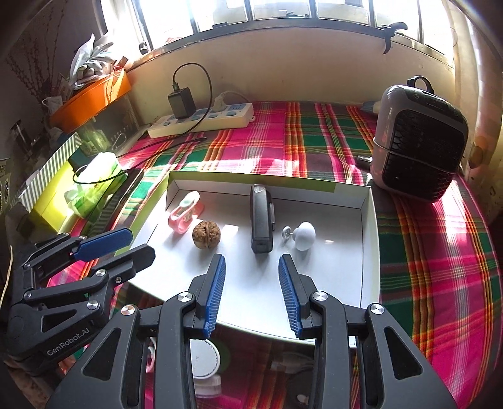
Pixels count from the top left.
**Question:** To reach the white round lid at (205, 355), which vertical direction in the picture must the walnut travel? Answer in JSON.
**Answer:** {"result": "down"}

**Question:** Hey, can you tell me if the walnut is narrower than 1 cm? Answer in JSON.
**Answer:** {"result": false}

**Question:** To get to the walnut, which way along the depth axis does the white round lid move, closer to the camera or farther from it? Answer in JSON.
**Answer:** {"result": "farther"}

